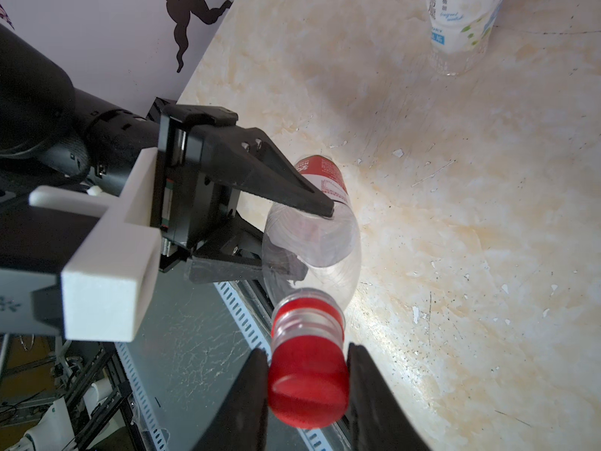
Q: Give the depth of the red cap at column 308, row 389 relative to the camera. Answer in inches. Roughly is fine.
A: 3 inches
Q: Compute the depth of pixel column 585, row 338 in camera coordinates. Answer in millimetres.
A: 260 millimetres
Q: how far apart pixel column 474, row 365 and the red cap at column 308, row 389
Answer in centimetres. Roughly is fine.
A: 32 centimetres
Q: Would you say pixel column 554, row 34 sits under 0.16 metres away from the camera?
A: no
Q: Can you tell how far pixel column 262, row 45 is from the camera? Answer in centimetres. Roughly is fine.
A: 45 centimetres
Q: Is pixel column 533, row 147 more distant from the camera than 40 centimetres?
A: no
